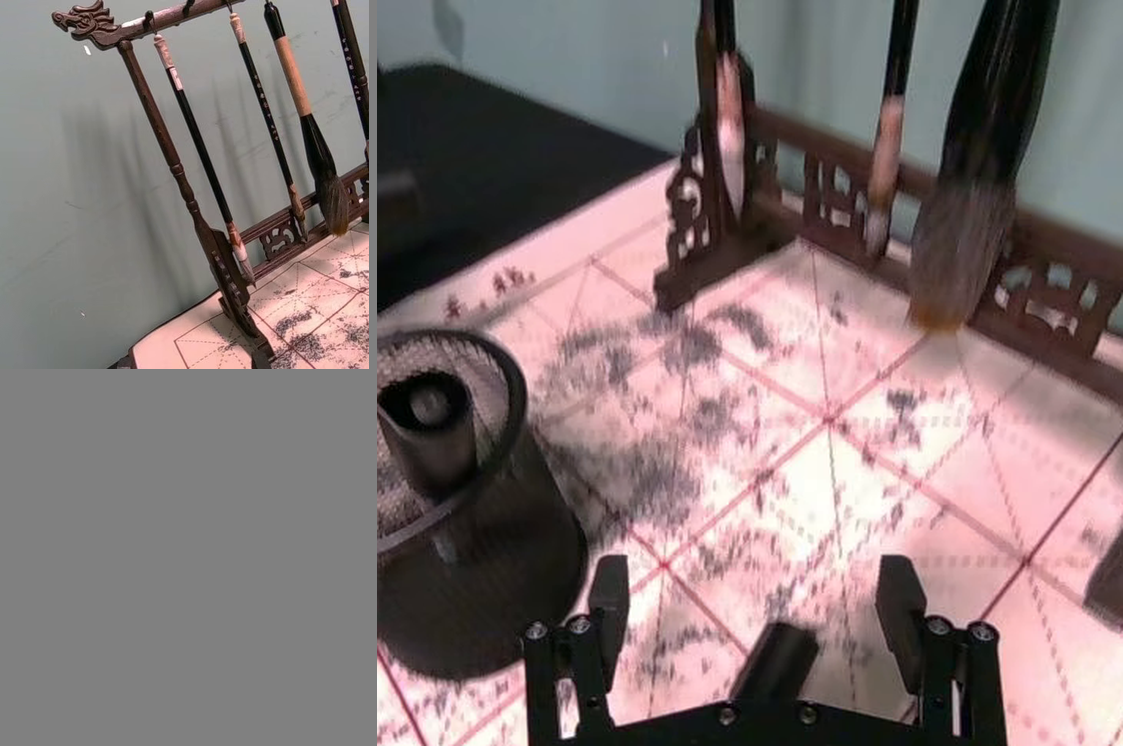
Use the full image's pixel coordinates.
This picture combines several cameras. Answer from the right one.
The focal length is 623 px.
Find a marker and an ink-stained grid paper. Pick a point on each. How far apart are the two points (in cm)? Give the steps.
Marker: at (772, 664), depth ≈ 21.3 cm
Ink-stained grid paper: at (855, 457), depth ≈ 29.4 cm
Offset across the image ≈ 7.6 cm
Depth offset = 29.4 - 21.3 = 8.1 cm
Distance = sqrt(offset across the image^2 + depth offset^2) = sqrt(7.6^2 + 8.1^2) = 11.1 cm
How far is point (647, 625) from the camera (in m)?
0.24
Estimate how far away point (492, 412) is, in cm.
23.6
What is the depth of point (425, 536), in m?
0.17
